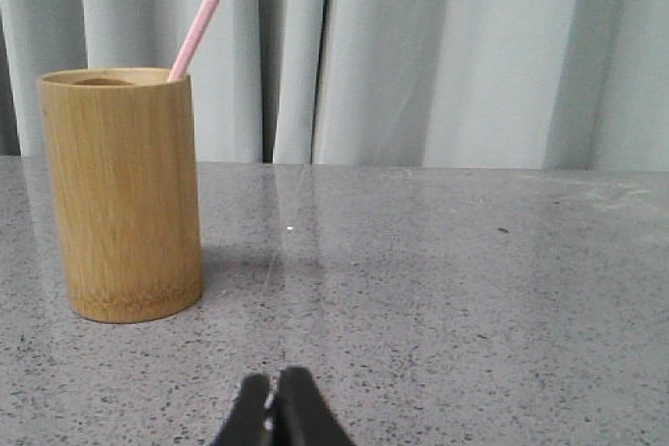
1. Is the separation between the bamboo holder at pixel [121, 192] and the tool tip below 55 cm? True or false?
True
